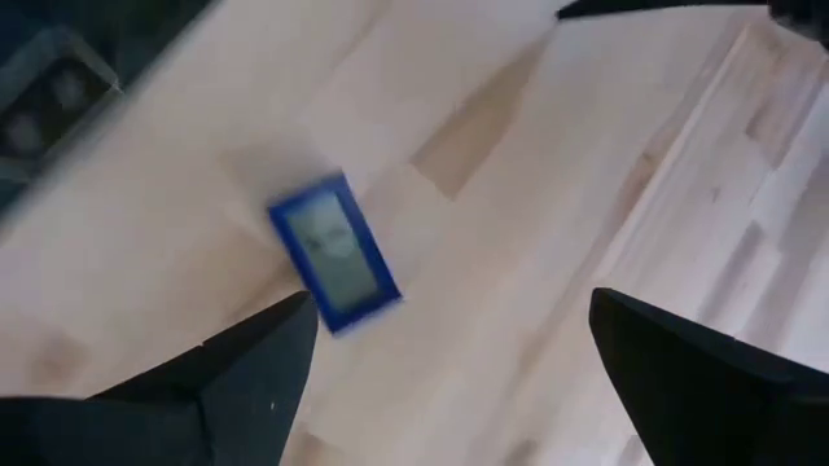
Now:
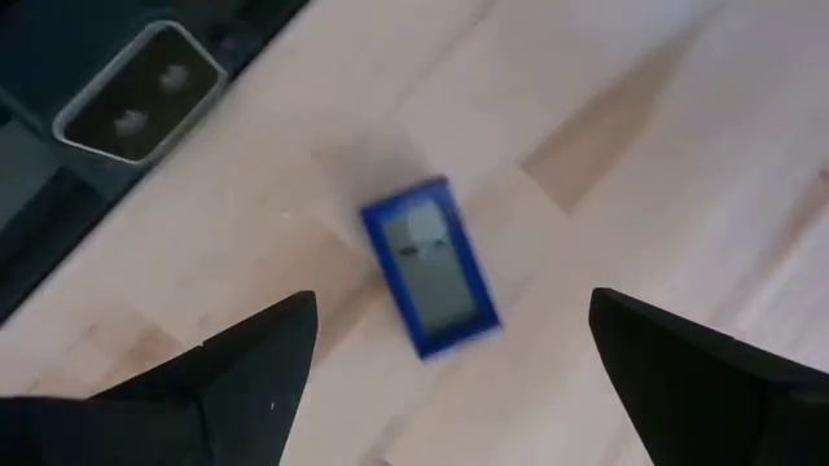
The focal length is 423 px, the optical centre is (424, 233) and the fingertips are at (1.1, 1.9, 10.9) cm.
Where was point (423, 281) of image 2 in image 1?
[331, 268]
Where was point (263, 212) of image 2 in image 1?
[173, 214]
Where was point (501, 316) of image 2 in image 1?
[401, 291]
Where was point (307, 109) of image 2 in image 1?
[210, 115]
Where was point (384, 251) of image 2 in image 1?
[292, 243]
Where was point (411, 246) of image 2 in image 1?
[318, 238]
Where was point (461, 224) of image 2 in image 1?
[361, 215]
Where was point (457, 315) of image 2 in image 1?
[363, 294]
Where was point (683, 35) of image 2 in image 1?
[534, 49]
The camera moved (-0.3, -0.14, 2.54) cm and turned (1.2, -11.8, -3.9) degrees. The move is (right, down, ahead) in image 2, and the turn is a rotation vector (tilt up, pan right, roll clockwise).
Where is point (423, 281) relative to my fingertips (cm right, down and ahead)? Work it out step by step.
In image 1: (331, 268)
Lens distortion: small
Corrected for the turn = (331, 268) rotated by (-1.2, 11.8, 3.9) degrees = (417, 273)
Shift in y = 273 - 281 = -8 px, too small to triangulate
Depth by eye: about 15.5 cm
Right of the camera = (x - centre x) * depth / focal length = (423 - 424) * 15.5 / 423 = 0.0 cm
Down from the camera = (y - centre y) * depth / focal length = (281 - 233) * 15.5 / 423 = 1.8 cm
From the fingertips = (right, down, depth) - fingertips = (0.0, 1.8, 15.5) - (1.1, 1.9, 10.9) = (-1.1, -0.1, 4.6) cm
If I closed now, would that point be between the fingertips? no
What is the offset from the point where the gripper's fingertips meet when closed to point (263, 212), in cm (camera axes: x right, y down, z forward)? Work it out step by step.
In image 1: (173, 214)
Lens distortion: small, but the point shifts too little to triangulate reliably
Depth by eye: about 15.8 cm
Right of the camera = (x - centre x) * depth / focal length = (263 - 424) * 15.8 / 423 = -6.0 cm
Down from the camera = (y - centre y) * depth / focal length = (212 - 233) * 15.8 / 423 = -0.8 cm
From the fingertips = (right, down, depth) - fingertips = (-6.0, -0.8, 15.8) - (1.1, 1.9, 10.9) = (-7.1, -2.7, 4.9) cm
If I closed now, would that point be between the fingertips? no
